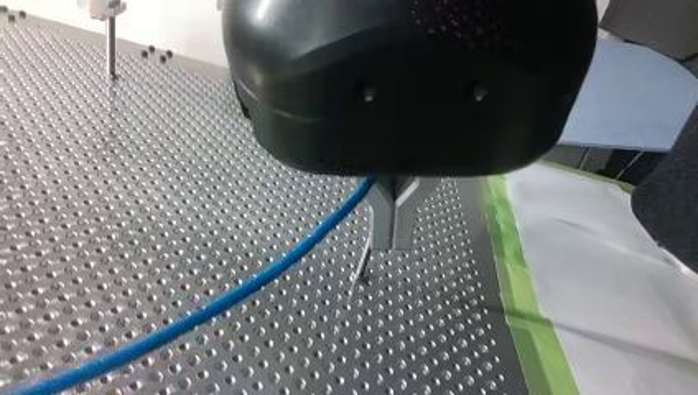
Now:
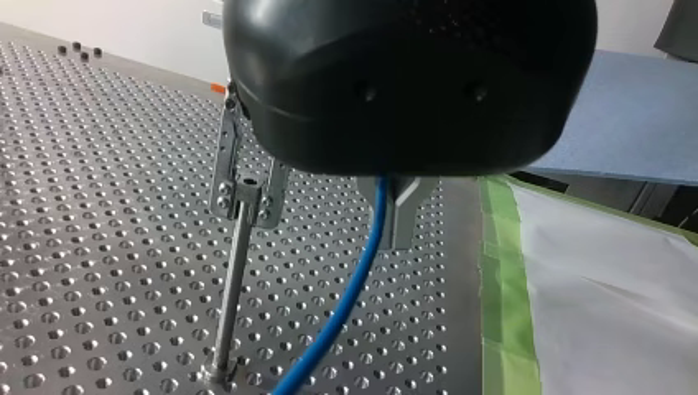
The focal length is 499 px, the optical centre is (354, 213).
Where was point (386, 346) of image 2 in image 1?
[441, 261]
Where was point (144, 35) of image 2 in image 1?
[164, 22]
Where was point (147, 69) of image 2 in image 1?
[211, 69]
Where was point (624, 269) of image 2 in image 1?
[577, 210]
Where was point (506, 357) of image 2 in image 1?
[509, 266]
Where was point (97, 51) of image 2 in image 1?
[169, 54]
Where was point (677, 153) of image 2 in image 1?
[615, 124]
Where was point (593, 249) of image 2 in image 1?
[556, 198]
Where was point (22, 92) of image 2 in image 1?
[141, 97]
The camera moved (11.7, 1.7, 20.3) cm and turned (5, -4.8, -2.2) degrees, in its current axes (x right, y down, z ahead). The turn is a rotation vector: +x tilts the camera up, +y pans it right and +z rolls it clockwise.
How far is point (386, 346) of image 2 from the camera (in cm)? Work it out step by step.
Same point in image 1: (441, 261)
Lens distortion: small
Without the rotation = (441, 261) rotated by (-5, 4.8, 2.2) degrees = (483, 311)
Disparity in x = 483 - 386 = 97 px
Pixels from centre = 483 - 354 = 129 px
Depth = (focal length · move right - pixels from centre · move ahead) / disparity = (499 · 11.7 - 129 · 20.3) / 97 = (5838.3 - 2618.7) / 97 = 3219.6 / 97 = 33.2 cm
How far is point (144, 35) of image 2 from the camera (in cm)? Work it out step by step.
Same point in image 1: (164, 22)
Lens distortion: small
Without the rotation = (164, 22) rotated by (-5, 4.8, 2.2) degrees = (221, 69)
Disparity in x = 221 - 144 = 77 px
Pixels from centre = 221 - 354 = -133 px
Depth = (focal length · move right - pixels from centre · move ahead) / disparity = (499 · 11.7 - (-133) · 20.3) / 77 = (5838.3 - (-2699.9)) / 77 = 8538.2 / 77 = 110.9 cm
